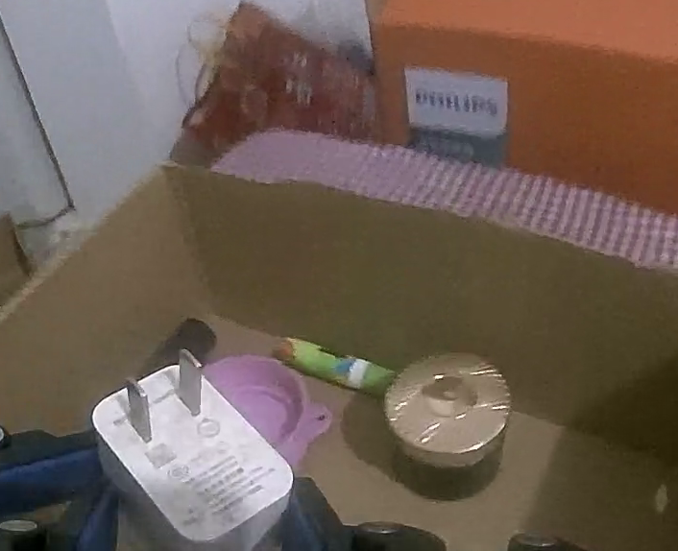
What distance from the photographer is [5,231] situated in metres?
1.205

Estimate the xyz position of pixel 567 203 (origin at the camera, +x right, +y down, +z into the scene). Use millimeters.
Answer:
(155, -49, 468)

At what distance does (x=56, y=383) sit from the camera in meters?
0.320

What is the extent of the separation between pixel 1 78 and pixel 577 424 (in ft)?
3.810

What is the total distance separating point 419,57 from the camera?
0.611 meters

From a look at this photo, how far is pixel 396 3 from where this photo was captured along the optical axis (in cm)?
62.0

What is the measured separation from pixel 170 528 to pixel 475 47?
1.786 ft

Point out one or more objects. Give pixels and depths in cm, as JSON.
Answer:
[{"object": "open cardboard box", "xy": [397, 282], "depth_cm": 33.2}, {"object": "orange box", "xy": [607, 51], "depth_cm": 53.2}, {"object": "purple cup", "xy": [261, 396], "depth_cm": 35.8}, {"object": "gold-lidded jar", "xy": [448, 422], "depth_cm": 29.8}, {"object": "white charger plug", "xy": [194, 485], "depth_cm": 11.6}, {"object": "green tube", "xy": [328, 363], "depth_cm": 36.9}]

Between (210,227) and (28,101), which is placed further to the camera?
(28,101)

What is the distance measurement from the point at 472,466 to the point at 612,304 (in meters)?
0.091

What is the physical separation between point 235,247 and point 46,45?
890mm

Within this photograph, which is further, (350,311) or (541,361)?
(350,311)

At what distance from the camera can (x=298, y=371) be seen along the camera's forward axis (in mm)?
381

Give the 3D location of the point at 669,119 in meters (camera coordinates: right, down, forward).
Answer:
(0.276, -0.128, 0.540)

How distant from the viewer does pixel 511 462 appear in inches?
12.86

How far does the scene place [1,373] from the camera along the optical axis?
289 mm

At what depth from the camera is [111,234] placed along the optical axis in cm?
33.4
